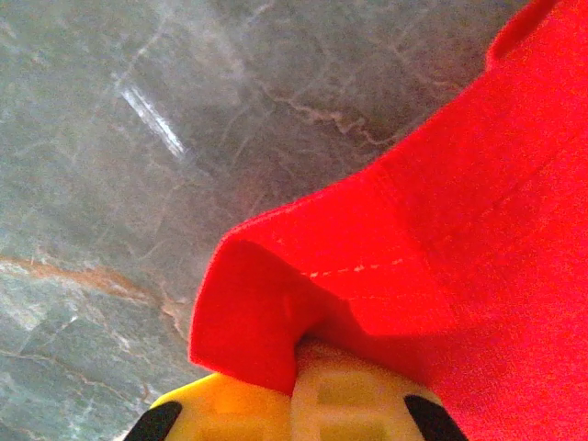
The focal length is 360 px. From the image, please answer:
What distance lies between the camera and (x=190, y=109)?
62 millimetres

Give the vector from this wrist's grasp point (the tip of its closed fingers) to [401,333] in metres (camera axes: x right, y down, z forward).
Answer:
(0.022, -0.011, -0.018)

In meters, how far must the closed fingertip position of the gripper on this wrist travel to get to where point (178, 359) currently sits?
0.03

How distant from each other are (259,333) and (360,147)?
0.04 m

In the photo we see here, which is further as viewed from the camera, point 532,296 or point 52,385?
point 52,385

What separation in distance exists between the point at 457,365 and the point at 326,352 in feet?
0.10

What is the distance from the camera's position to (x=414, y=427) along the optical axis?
55mm

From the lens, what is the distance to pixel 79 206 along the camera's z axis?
0.238 ft

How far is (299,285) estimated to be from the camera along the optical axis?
7.1 centimetres

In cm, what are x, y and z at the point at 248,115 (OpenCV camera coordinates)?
(-0.7, -1.8, 6.2)

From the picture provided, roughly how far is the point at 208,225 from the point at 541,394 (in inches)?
3.56

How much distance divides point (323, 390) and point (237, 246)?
3.1cm

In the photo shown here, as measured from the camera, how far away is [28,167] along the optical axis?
0.225ft

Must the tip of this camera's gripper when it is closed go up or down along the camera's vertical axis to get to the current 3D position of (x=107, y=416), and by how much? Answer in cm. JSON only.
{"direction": "down", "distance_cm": 2.6}

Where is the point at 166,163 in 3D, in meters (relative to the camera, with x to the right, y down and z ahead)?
(-0.023, -0.011, 0.067)

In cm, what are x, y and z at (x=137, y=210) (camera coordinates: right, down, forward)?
(-3.1, -0.2, 7.3)

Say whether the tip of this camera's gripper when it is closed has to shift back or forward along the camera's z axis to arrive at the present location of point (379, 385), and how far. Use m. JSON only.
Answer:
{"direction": "back", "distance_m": 0.026}

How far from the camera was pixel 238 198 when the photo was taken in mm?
71

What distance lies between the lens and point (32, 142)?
0.217 ft

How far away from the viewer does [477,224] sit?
2.50 inches

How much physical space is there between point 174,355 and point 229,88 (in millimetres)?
70

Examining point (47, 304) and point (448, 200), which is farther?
point (47, 304)

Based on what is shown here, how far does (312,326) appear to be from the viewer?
0.08 meters

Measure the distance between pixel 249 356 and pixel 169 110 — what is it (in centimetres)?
4.8
